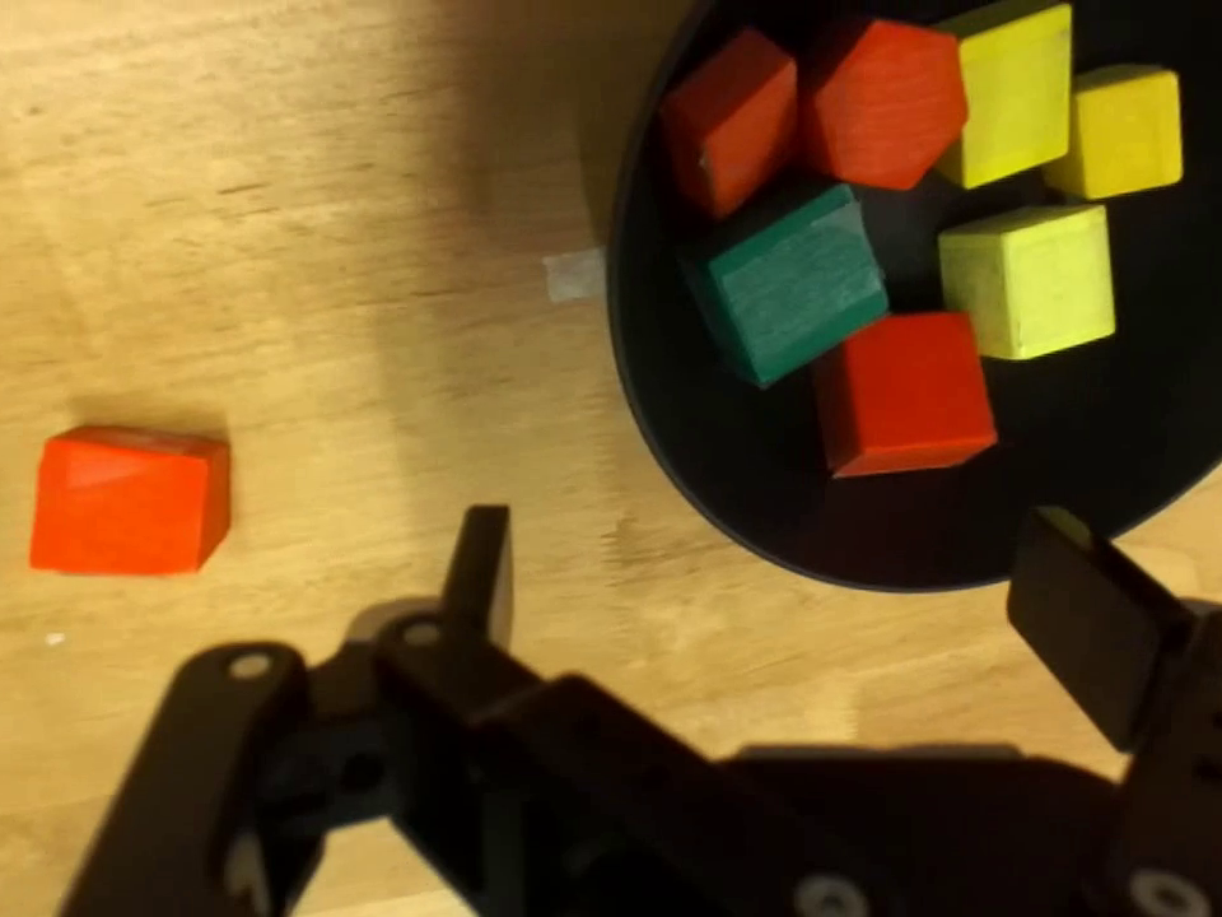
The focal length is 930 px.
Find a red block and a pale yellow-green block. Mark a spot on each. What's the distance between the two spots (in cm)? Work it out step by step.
Red block: at (903, 403), depth ≈ 24.1 cm
Pale yellow-green block: at (1022, 259), depth ≈ 23.5 cm
Gap across the image ≈ 4.5 cm
Depth gap = 24.1 - 23.5 = 0.6 cm
Total distance = sqrt(gap across the image^2 + depth gap^2) = sqrt(4.5^2 + 0.6^2) = 4.5 cm
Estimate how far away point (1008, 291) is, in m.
0.238
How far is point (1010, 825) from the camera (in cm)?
8.6
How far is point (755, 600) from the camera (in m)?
0.316
